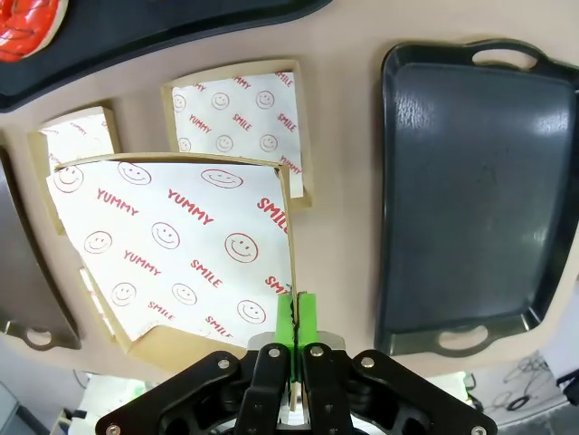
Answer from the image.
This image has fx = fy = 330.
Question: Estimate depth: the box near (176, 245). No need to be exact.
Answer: 15 cm

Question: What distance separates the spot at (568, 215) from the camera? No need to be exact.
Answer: 33 cm

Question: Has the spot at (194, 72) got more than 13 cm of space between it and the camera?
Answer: yes

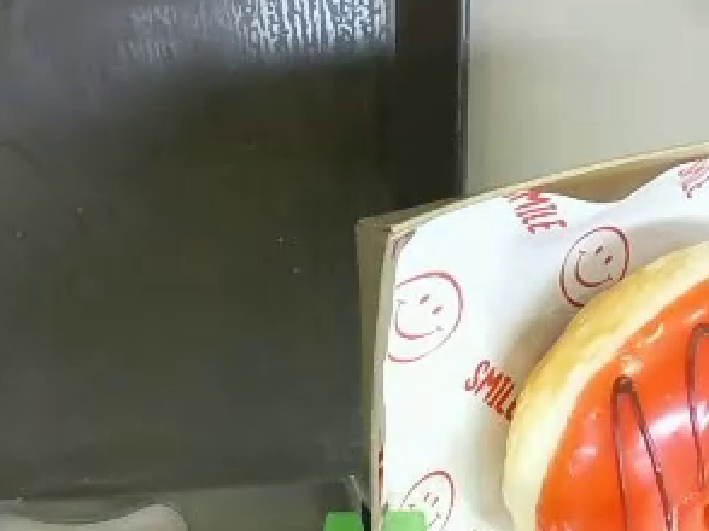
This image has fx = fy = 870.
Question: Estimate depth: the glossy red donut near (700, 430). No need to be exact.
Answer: 15 cm

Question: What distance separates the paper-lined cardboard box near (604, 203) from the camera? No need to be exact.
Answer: 15 cm

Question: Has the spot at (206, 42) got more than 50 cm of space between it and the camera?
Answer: no

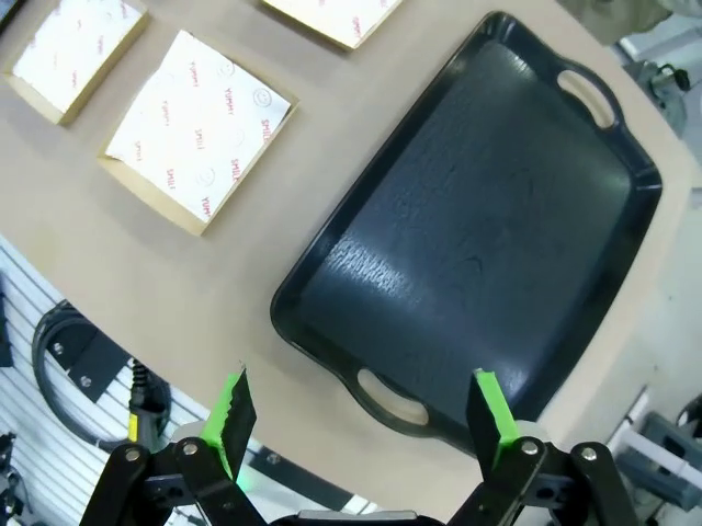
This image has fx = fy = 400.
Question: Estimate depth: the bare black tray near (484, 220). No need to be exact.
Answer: 36 cm

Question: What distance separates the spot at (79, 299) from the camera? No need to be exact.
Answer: 33 cm

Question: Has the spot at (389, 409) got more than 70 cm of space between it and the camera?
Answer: no

